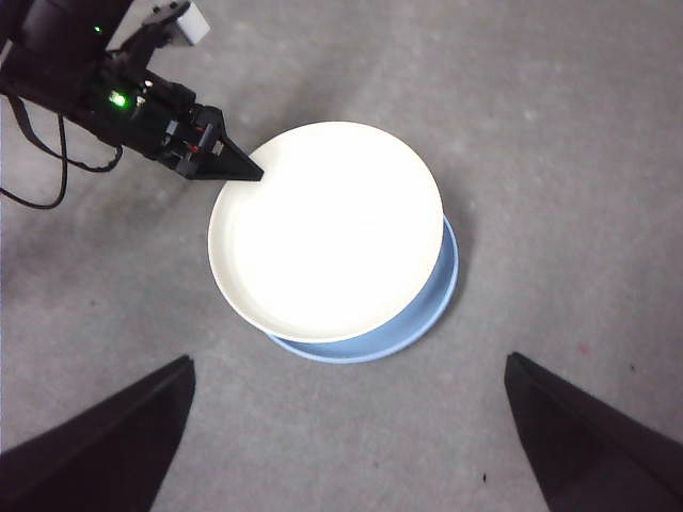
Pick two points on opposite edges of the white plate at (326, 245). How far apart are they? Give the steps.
Actual span ≈ 20.0 cm
Edge pixels: (242, 316), (410, 148)
Apparent span = √((410 - 242)² + (316 - 148)²) = 238 px
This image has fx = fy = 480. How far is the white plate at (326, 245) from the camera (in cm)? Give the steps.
Depth = focal length · actual span / apparent span = 480 · 20.0 / 238 = 40.3 cm
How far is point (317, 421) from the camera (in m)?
0.394
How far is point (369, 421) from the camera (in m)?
0.390
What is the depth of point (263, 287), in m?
0.420
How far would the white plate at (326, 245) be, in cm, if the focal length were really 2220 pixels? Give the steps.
Depth = focal length · actual span / apparent span = 2220 · 20.0 / 238 = 186.6 cm
